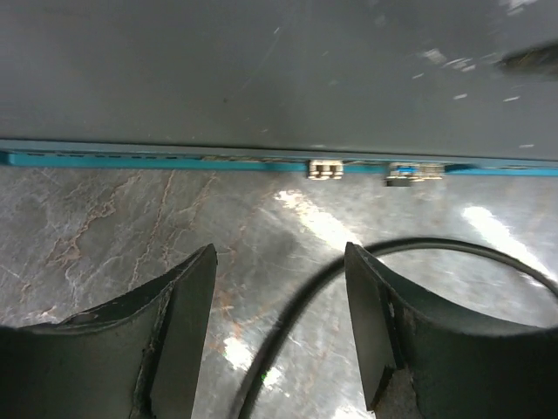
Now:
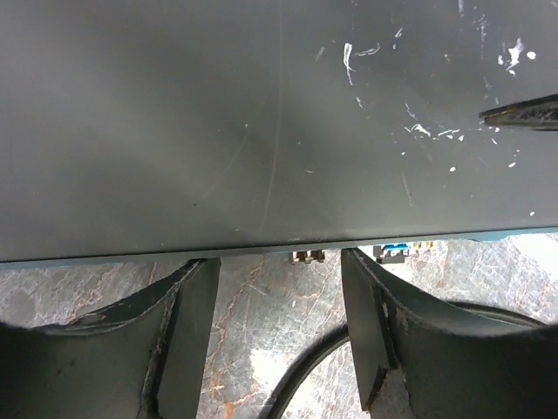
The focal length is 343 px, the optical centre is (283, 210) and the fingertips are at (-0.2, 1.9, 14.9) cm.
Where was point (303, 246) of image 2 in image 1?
[323, 155]
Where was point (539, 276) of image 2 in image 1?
[523, 213]
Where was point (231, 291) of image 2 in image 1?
[243, 213]
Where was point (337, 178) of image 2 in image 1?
[359, 91]
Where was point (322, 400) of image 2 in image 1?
[326, 325]
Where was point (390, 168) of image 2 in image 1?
[404, 89]
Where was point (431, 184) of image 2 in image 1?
[440, 109]
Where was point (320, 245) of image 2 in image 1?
[338, 155]
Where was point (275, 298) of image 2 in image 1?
[286, 223]
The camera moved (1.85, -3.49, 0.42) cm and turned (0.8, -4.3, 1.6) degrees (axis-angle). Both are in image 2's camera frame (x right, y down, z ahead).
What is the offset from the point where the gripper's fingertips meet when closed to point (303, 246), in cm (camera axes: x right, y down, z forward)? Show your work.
Same point in image 1: (323, 155)
Lens distortion: small
Without the rotation = (323, 155) rotated by (-0.8, 4.3, -1.6) degrees = (348, 158)
Disparity in y = 158 - 246 = -88 px
Pixels from centre = 158 - 210 = -52 px
Depth = (focal length * move down - pixels from centre * move ahead) / disparity = (343 * (-3.49) - (-52) * 0.42) / (-88) = (-1197.07 - (-21.84)) / (-88) = -1175.23 / (-88) = 13.4 cm
Right of the camera = (x - centre x) * depth / focal length = (303 - 283) * 13.4 / 343 = 0.8 cm
Down from the camera = (y - centre y) * depth / focal length = (246 - 210) * 13.4 / 343 = 1.4 cm
Offset = (right, down, depth) - fingertips = (0.8, 1.4, 13.4) - (-0.2, 1.9, 14.9) = (1.0, -0.5, -1.5) cm
Between the fingers? maybe
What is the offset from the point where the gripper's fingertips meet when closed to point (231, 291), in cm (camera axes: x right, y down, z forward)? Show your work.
Same point in image 1: (243, 213)
Lens distortion: small
Without the rotation = (243, 213) rotated by (-0.8, 4.3, -1.6) degrees = (269, 219)
Disparity in y = 219 - 291 = -72 px
Pixels from centre = 219 - 210 = 9 px
Depth = (focal length * move down - pixels from centre * move ahead) / disparity = (343 * (-3.49) - 9 * 0.42) / (-72) = (-1197.07 - 3.78) / (-72) = -1200.85 / (-72) = 16.7 cm
Right of the camera = (x - centre x) * depth / focal length = (231 - 283) * 16.7 / 343 = -2.5 cm
Down from the camera = (y - centre y) * depth / focal length = (291 - 210) * 16.7 / 343 = 3.9 cm
Offset = (right, down, depth) - fingertips = (-2.5, 3.9, 16.7) - (-0.2, 1.9, 14.9) = (-2.3, 2.0, 1.8) cm
Between the fingers? no
